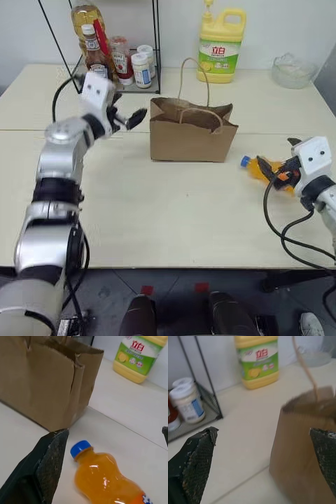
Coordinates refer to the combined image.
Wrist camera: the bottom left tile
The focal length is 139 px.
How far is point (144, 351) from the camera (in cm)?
46.0
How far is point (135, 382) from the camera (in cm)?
53.1
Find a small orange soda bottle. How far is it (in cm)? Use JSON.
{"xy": [103, 479], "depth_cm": 15.3}
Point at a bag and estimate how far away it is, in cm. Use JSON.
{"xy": [44, 381], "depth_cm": 17.1}
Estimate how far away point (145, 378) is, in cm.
51.1
